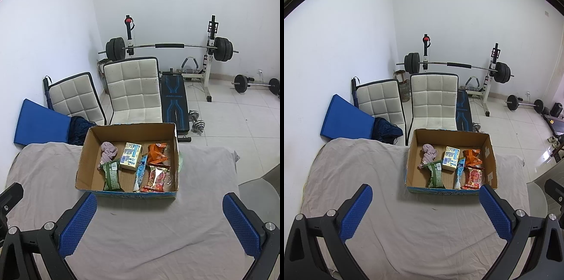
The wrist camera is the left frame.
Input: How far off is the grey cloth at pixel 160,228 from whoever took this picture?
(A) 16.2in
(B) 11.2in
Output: (A)
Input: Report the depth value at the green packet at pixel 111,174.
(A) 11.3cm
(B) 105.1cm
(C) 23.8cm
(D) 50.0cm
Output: (D)
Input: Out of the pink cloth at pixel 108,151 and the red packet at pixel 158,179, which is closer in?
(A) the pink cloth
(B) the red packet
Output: (B)
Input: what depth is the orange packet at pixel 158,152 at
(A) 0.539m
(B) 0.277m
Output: (A)
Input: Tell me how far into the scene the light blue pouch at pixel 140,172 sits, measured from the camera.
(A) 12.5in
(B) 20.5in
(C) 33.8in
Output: (B)
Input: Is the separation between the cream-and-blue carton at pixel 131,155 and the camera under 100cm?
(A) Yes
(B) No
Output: (A)
